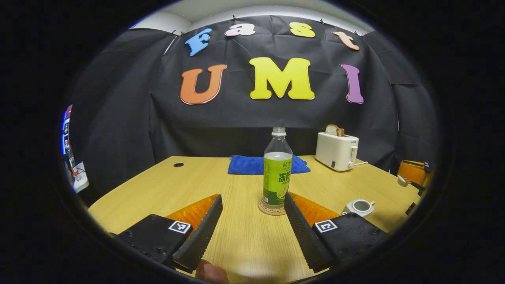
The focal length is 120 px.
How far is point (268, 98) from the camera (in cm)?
58.4
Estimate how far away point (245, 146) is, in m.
0.632
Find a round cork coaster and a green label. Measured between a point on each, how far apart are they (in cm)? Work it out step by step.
Round cork coaster: pixel (276, 212), depth: about 23.6 cm
Green label: pixel (276, 169), depth: about 22.5 cm
Gap in the image plane: about 12.0 cm
Depth gap = 23.6 - 22.5 = 1.1 cm
Straight-line distance = sqrt(gap in the image plane^2 + depth gap^2) = sqrt(12.0^2 + 1.1^2) = 12.1 cm
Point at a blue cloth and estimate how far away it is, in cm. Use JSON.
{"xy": [244, 165], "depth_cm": 52.1}
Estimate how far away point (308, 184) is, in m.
0.357
